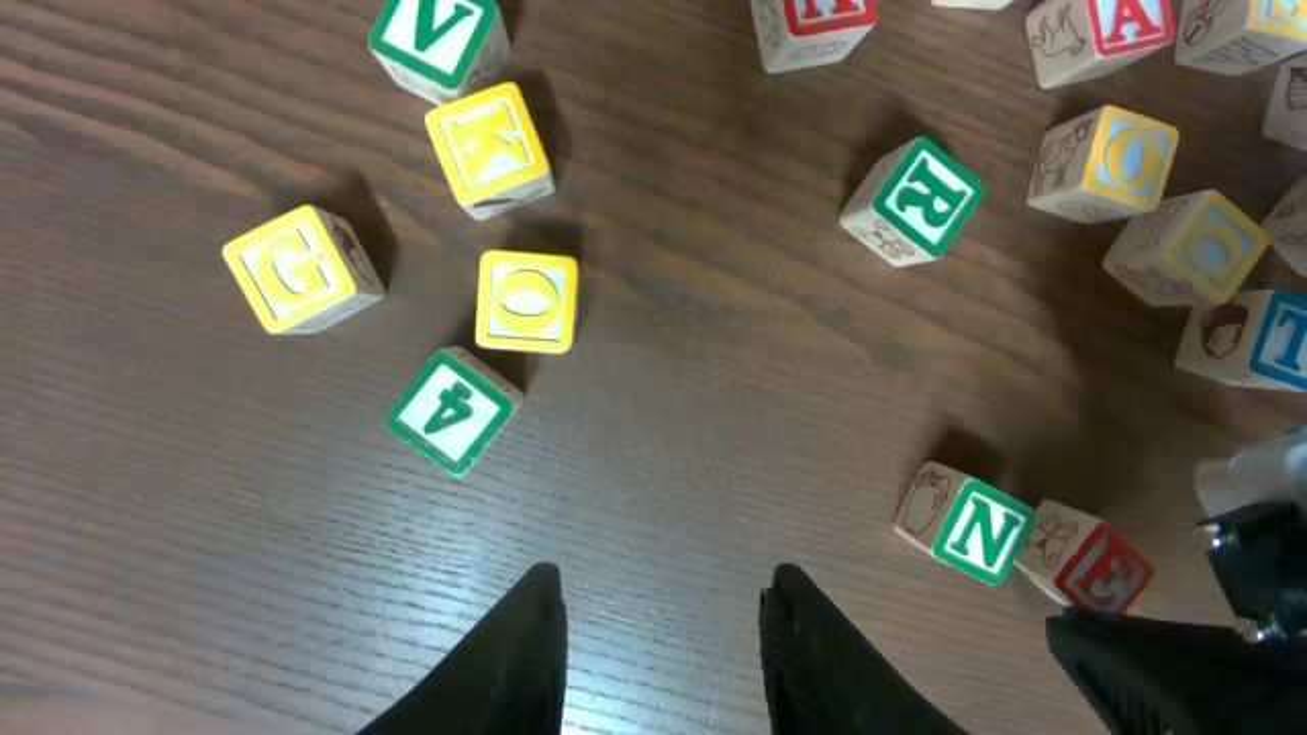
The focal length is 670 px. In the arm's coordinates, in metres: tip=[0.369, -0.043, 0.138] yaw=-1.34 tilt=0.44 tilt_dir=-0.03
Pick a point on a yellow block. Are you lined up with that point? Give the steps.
Yellow block: at (527, 282)
Where the gripper would land: (605, 449)
Offset right in the image ≈ -0.026 m
Offset up in the image ≈ 0.056 m
Image right, in the arm's axes = (cos(yaw), sin(yaw)) = (cos(-1.34), sin(-1.34)) = (0.229, -0.973)
Image up, in the arm's axes = (-sin(yaw), cos(yaw)) = (0.973, 0.229)
Move = offset right * image right + offset up * image up = -0.026 * (0.229, -0.973) + 0.056 * (0.973, 0.229) = (0.049, 0.038) m
Target = tip + move = (0.369, -0.043) + (0.049, 0.038) = (0.418, -0.005) m
Distance to move = sqrt(0.049^2 + 0.038^2) = 0.062 m
Lined up (within 0.02 m)? 0.062 >= 0.02, so no
